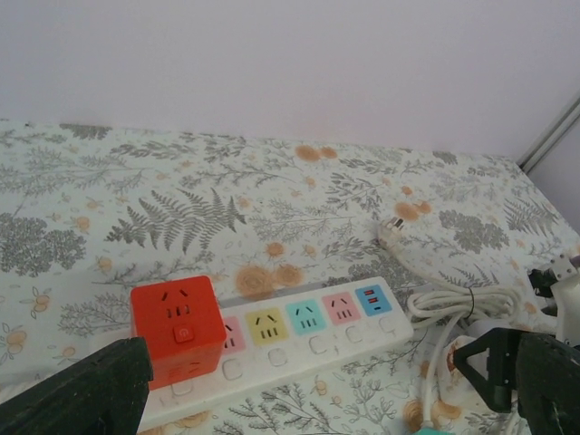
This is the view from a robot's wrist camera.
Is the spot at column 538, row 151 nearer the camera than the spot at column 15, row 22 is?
no

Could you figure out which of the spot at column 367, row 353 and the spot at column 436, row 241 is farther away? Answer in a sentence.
It's the spot at column 436, row 241.

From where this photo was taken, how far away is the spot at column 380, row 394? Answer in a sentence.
It's roughly 38.7 cm from the lens.

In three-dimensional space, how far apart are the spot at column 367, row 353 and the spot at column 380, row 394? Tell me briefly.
Somewhere around 4.3 cm.

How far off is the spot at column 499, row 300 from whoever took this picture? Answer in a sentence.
The depth is 47.2 cm.

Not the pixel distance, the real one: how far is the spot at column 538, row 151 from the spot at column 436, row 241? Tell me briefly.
Somewhere around 44.1 cm.

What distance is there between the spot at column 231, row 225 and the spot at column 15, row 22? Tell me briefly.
About 30.6 cm.

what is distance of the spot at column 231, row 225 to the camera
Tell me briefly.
Maybe 48.6 cm.

